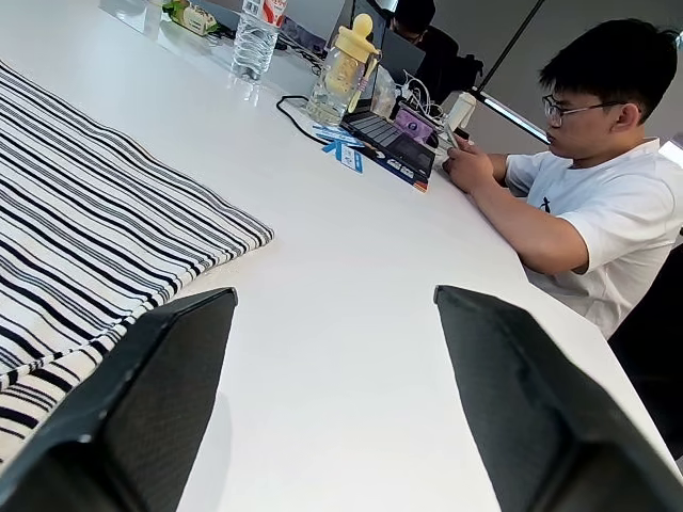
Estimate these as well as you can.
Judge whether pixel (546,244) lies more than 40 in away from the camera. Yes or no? No
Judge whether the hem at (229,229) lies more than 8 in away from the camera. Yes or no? Yes
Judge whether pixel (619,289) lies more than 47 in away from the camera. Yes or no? No
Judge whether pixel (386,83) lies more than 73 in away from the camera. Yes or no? No
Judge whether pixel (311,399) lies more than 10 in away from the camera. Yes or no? No
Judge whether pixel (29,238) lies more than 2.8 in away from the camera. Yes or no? Yes
